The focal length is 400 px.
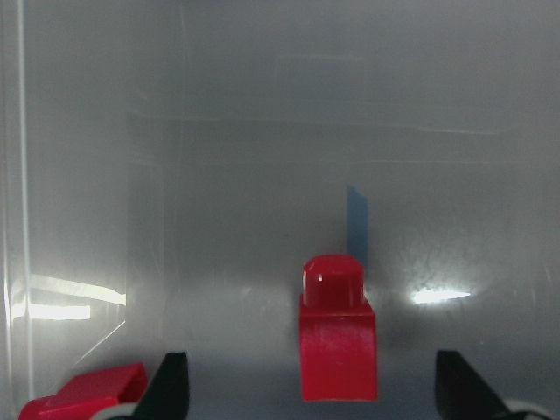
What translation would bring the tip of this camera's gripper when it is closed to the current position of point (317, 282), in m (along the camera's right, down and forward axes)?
(0.002, -0.028, 0.011)

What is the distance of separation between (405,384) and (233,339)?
0.09m

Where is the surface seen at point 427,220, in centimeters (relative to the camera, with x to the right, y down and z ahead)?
(6.8, 0.5, 19.2)

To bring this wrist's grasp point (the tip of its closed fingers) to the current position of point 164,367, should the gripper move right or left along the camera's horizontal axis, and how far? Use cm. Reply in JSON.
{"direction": "left", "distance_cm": 5.1}

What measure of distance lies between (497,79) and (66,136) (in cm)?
20.5

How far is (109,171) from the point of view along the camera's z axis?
0.20 m

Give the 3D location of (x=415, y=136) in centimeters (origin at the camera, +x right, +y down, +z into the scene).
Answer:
(6.1, -3.4, 18.9)

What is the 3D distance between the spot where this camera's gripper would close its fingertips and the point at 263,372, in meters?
0.05

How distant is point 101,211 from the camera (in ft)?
0.65

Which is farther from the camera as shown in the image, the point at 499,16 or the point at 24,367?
the point at 24,367

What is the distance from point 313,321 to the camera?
0.535 feet

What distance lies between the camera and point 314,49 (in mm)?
188

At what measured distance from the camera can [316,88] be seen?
7.44 inches

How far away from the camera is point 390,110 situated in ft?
0.62

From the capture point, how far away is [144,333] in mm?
202

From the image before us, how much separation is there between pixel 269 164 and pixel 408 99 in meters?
0.07

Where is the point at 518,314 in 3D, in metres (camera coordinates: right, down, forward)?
(0.113, 0.050, 0.194)

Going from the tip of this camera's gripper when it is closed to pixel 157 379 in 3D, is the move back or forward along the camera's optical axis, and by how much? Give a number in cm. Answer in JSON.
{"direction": "back", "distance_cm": 3.7}

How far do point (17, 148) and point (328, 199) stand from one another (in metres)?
0.15

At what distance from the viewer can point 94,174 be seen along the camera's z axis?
0.20m

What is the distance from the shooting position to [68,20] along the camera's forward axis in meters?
0.19

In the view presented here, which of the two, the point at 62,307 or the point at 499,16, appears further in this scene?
the point at 62,307

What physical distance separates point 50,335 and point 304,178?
0.15 meters

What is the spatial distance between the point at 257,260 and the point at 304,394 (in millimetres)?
64
